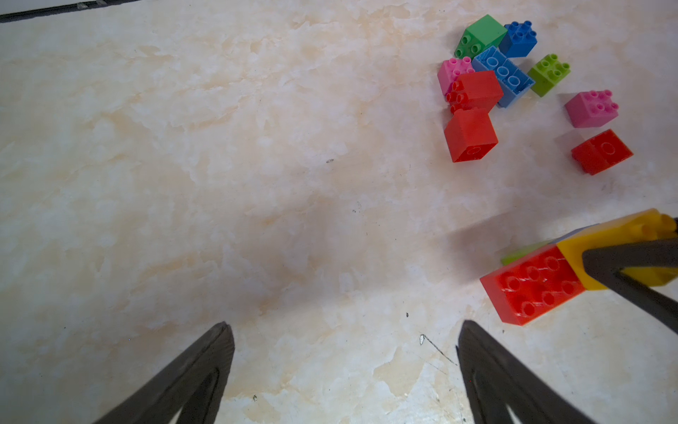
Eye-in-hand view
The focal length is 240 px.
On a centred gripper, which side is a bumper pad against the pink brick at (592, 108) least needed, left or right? left
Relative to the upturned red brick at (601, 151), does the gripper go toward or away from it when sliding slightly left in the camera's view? away from
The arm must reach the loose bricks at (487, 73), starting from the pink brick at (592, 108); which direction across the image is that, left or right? left
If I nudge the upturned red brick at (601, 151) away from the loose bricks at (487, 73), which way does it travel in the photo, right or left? right
